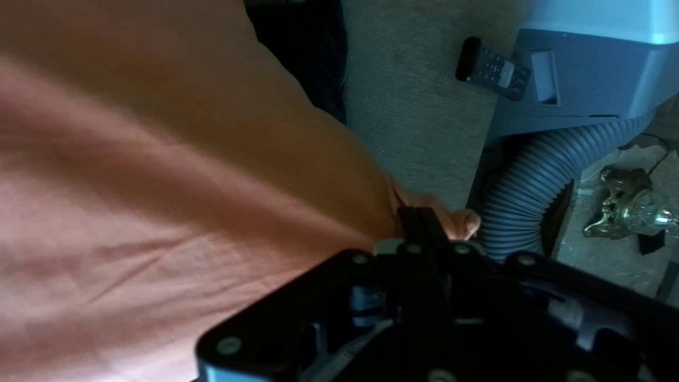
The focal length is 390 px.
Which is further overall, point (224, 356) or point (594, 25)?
point (594, 25)

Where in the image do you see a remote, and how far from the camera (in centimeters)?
[493, 68], 50.3 centimeters

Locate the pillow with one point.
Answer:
[181,211]

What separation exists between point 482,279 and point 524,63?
73.2cm

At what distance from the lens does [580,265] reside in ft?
3.337

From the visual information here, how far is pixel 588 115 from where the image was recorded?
0.671m

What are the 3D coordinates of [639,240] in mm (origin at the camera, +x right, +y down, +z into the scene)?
(833, 134, 1093)

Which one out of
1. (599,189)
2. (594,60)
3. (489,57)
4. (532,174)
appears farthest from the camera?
(599,189)

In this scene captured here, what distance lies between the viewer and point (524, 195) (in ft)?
2.755

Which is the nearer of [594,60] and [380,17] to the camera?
[380,17]

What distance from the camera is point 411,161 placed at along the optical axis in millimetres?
543

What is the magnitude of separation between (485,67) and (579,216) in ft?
2.150

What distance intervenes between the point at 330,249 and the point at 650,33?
0.623 metres

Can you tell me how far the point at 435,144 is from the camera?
546mm

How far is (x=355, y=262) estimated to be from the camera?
11.8cm

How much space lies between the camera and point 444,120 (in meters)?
0.540

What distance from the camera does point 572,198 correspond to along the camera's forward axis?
0.934 m

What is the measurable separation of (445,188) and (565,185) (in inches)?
17.85

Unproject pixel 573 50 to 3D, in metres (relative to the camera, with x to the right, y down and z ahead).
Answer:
(0.377, -0.232, 0.635)
